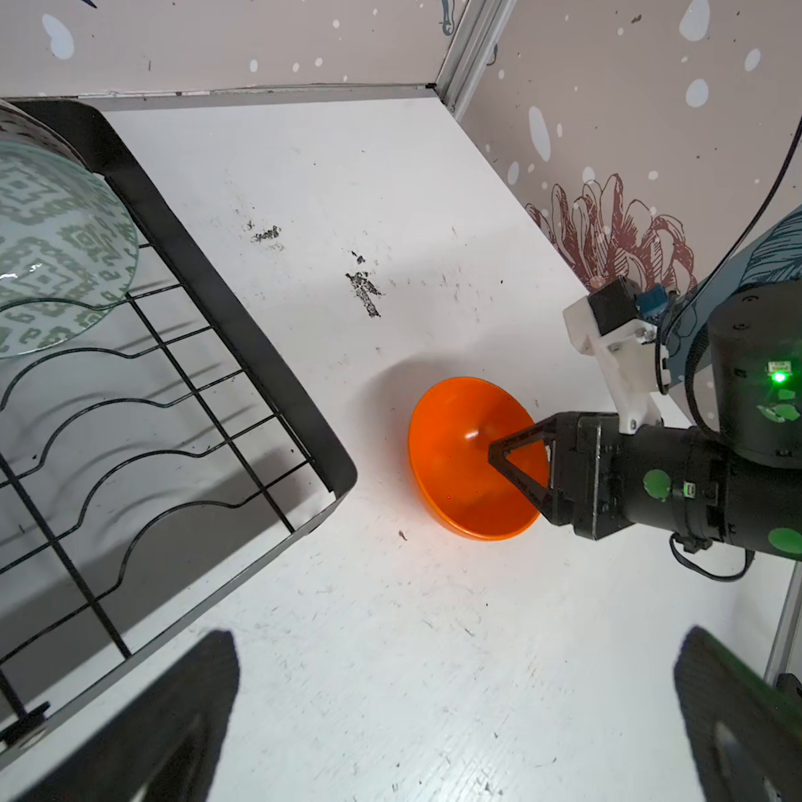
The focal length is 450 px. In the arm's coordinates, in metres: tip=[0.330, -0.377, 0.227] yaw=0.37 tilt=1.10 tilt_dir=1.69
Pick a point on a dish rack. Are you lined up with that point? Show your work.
Dish rack: at (232, 311)
Spot straight below the gripper: (283, 688)
Offset right in the picture ≈ -0.074 m
Offset up in the picture ≈ 0.182 m
Picture right, in the arm's axes = (cos(yaw), sin(yaw)) = (cos(0.37), sin(0.37)) = (0.932, 0.362)
Picture up, in the arm's axes = (-sin(yaw), cos(yaw)) = (-0.362, 0.932)
Move = offset right * picture right + offset up * picture up = -0.074 * (0.932, 0.362) + 0.182 * (-0.362, 0.932) = (-0.135, 0.143) m
Goal = tip + move = (0.330, -0.377) + (-0.135, 0.143) = (0.195, -0.234) m
Distance to move = sqrt((-0.135)^2 + 0.143^2) = 0.197 m
Lined up (within 0.02 m)? 0.197 >= 0.02, so no
